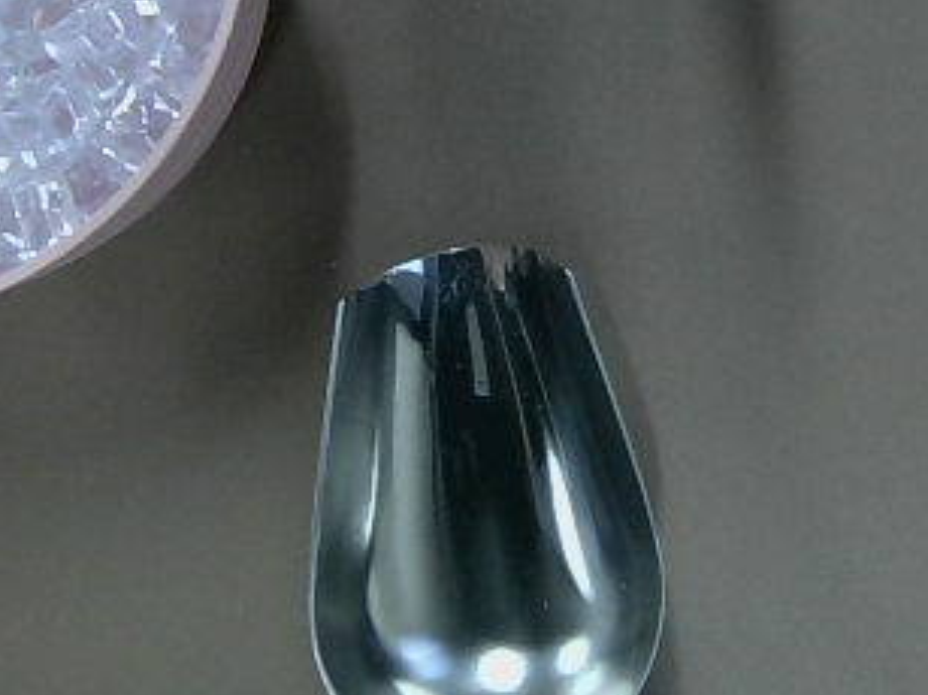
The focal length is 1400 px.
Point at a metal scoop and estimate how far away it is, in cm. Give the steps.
Position in the image: (485, 533)
Endpoints: (312, 580), (660, 580)
Apparent size = 660 - 312 = 348 px
Physical size ≈ 9.6 cm
Depth = focal length · physical size / apparent size = 1400 · 9.6 / 348 = 38.6 cm
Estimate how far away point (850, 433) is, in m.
0.410
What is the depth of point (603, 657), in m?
0.381
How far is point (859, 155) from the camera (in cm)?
41.7
